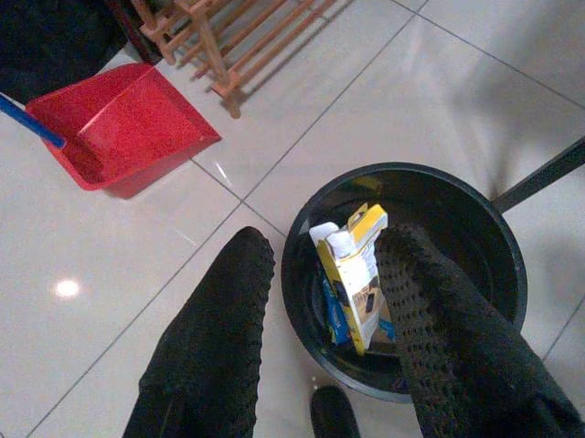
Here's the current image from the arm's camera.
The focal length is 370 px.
In terms of depth, which comes first from the camera: point (452, 177) or point (133, 28)?
Answer:
point (452, 177)
Point (294, 276) or point (332, 25), which one's closer?
Answer:
point (294, 276)
How far is the black rubbish bin at (499, 274) from where the picture was taken in inches?
Answer:
16.5
Could you figure out which of point (249, 90) and point (339, 219) is farther away?
Answer:
point (249, 90)
distance from camera to point (125, 331) in inches?
Answer:
26.5
